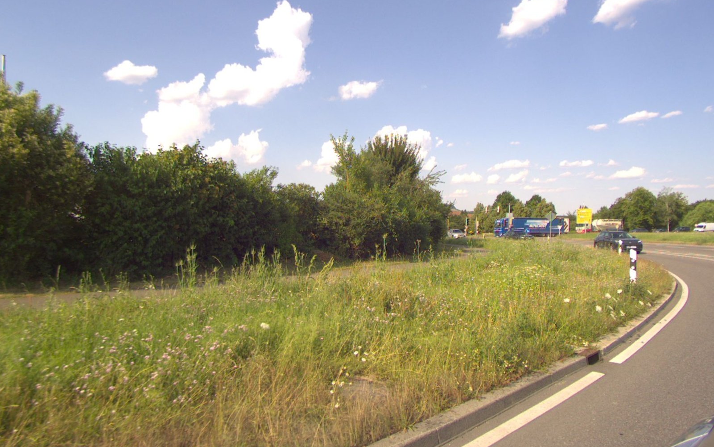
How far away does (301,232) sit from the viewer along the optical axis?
694 inches

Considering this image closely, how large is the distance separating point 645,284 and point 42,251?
13.5 m

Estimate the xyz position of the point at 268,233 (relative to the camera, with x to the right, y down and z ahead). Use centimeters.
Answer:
(-281, 30, 1381)

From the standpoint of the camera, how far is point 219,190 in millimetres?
11887

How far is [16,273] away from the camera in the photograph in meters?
8.65

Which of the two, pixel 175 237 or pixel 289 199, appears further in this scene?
pixel 289 199

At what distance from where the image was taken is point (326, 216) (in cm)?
1672

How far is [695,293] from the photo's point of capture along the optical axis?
11799 mm

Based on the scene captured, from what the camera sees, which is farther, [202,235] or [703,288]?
[703,288]

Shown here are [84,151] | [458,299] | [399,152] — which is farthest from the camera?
[399,152]

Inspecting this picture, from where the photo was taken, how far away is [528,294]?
26.2 feet

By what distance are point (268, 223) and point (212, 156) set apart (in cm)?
268

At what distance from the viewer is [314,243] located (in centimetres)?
1754

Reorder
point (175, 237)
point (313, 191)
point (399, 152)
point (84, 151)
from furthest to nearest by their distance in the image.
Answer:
1. point (399, 152)
2. point (313, 191)
3. point (175, 237)
4. point (84, 151)

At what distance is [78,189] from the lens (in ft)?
28.4

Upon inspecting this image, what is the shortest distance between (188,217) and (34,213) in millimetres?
3348

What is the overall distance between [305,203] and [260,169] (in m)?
2.42

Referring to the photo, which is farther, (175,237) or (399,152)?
(399,152)

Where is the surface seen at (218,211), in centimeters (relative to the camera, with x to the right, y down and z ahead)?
(-386, -31, 1205)

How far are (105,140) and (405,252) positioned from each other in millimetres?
14240

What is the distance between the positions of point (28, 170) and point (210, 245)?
5.26m

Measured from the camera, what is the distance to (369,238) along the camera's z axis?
17367 millimetres

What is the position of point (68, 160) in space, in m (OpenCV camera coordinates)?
(-5.85, -1.22, 8.58)
